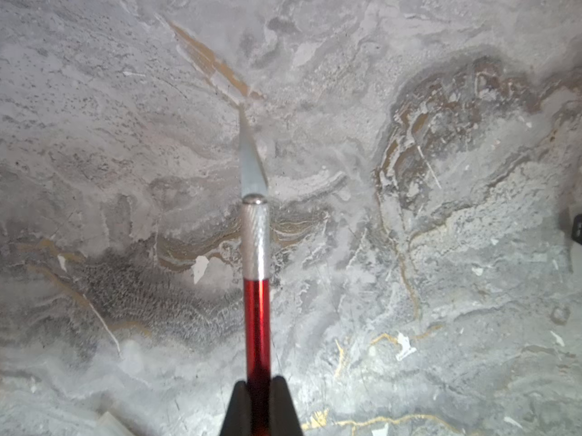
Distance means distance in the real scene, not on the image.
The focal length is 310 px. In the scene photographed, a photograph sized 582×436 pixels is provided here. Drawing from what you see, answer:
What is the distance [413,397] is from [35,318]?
193 mm

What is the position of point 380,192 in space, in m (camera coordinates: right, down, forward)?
(0.047, -0.013, 0.171)

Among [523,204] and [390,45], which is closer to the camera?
[390,45]

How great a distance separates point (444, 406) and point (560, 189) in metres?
0.14

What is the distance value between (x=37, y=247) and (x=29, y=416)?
0.232 feet

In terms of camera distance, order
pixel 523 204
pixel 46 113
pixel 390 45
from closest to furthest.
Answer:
1. pixel 46 113
2. pixel 390 45
3. pixel 523 204

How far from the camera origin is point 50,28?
0.13 m

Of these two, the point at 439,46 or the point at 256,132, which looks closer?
the point at 256,132

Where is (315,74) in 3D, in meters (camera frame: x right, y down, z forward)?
(0.011, -0.070, 0.162)

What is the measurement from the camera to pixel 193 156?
0.14m

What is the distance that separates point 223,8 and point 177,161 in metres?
0.07

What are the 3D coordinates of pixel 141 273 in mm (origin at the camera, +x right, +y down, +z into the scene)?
(-71, 25, 138)

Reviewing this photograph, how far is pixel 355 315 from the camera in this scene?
0.17m

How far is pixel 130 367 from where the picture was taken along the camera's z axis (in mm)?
136

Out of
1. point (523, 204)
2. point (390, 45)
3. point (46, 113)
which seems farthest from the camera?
point (523, 204)

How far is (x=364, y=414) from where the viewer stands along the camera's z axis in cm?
16.7

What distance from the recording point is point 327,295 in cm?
16.2

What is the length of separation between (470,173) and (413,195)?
0.125ft

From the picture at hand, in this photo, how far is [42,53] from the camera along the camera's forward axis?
12.7cm

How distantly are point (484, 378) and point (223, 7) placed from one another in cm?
23.6

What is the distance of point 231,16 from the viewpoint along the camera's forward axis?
151 mm

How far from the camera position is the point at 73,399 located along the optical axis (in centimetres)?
12.9

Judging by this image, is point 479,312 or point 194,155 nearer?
point 194,155
